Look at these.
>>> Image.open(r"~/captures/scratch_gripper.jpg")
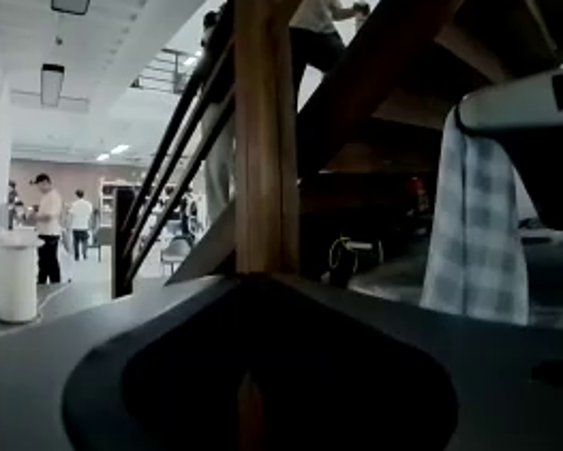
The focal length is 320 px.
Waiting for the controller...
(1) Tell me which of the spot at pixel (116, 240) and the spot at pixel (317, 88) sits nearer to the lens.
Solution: spot at pixel (317, 88)
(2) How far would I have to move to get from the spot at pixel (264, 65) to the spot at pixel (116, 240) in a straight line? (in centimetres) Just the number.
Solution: 214.0
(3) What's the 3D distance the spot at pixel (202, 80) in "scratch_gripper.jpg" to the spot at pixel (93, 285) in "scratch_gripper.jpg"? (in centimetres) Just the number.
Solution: 357.1
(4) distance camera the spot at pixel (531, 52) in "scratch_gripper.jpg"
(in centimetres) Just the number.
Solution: 111.2
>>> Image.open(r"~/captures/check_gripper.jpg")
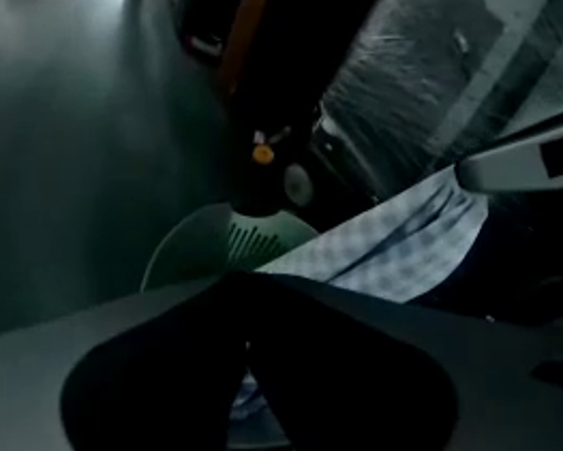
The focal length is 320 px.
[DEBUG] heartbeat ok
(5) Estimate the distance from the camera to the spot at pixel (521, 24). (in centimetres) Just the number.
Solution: 38.5
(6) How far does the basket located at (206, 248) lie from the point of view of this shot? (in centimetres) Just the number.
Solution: 60.4
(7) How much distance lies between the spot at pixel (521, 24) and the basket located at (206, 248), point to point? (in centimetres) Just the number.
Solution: 65.7
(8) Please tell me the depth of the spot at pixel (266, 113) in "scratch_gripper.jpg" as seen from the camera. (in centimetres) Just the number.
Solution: 97.2
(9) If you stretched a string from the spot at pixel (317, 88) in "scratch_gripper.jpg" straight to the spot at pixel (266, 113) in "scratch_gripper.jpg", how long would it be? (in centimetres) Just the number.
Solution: 18.3
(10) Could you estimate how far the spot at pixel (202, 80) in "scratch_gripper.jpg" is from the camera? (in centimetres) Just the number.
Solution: 139.4
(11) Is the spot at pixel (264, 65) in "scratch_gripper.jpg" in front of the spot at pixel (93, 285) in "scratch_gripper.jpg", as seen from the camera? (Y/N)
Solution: Y
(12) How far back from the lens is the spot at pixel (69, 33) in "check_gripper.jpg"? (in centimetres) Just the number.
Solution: 98.8
